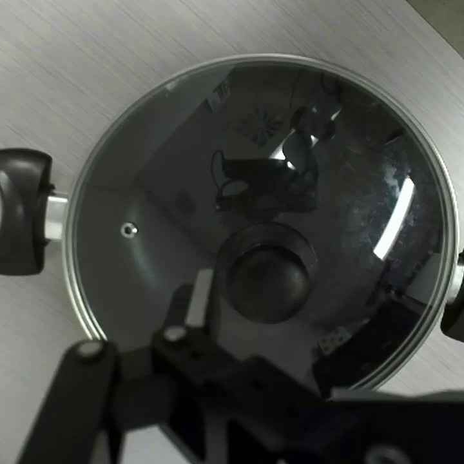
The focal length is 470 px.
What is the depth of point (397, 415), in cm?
9.3
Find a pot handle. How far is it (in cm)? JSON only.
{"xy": [15, 168], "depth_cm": 28.1}
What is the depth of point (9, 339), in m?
0.43
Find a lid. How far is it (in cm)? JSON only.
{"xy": [276, 160], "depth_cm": 29.8}
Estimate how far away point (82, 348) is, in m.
0.11
